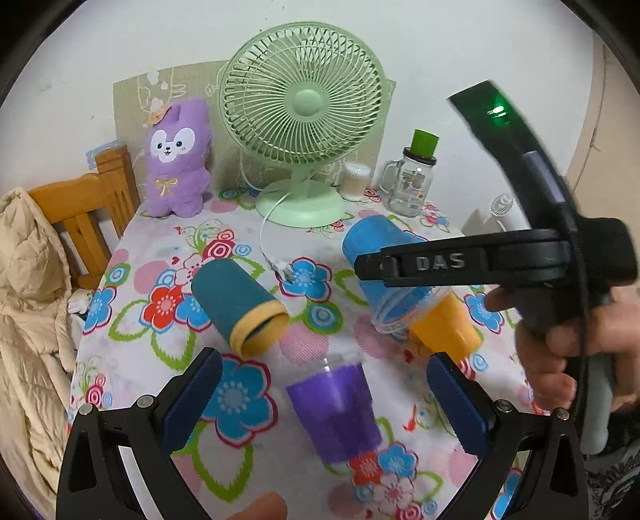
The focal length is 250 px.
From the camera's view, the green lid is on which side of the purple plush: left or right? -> Right.
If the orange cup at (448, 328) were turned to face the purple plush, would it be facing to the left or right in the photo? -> Left.
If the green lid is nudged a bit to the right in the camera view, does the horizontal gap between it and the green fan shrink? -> No.
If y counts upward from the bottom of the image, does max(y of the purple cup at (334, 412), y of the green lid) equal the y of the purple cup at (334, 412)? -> No.
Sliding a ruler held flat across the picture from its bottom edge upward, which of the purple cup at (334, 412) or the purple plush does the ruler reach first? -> The purple cup.
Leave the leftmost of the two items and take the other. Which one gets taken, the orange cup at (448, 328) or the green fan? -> The orange cup.
